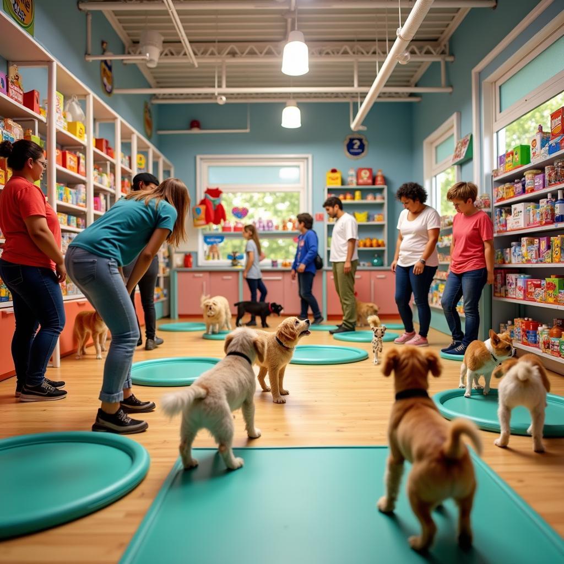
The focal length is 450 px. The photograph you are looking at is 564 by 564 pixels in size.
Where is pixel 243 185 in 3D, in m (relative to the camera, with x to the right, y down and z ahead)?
(-0.77, -1.95, 9.03)

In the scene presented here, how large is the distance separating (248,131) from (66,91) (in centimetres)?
446

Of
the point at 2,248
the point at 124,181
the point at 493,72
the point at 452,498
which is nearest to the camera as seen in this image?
the point at 452,498

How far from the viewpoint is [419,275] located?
4.94 m

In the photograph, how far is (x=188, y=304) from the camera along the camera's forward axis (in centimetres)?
822

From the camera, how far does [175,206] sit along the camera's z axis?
2.49 m

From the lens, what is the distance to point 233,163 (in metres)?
8.98

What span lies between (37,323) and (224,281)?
5.13 m

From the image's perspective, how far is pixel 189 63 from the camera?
7.51 m

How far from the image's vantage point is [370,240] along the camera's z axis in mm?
8602

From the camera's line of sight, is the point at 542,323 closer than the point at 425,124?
Yes

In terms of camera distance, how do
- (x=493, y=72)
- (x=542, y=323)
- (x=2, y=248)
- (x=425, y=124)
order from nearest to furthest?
(x=2, y=248) < (x=542, y=323) < (x=493, y=72) < (x=425, y=124)

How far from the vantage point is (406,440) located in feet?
4.54

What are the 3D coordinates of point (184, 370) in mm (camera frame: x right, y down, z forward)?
(-812, 743, 3746)

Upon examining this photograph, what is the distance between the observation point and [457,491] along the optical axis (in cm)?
125

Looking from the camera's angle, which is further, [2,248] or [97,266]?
[2,248]

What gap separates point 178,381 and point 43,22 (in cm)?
395

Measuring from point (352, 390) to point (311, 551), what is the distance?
6.30ft

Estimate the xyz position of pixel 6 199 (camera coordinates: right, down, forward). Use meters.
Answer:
(-1.74, -0.53, 2.84)

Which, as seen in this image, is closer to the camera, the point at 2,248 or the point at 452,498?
the point at 452,498

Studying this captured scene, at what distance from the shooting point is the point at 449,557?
1.31 m

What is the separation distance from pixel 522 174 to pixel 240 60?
4030mm

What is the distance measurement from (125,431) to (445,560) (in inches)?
64.8
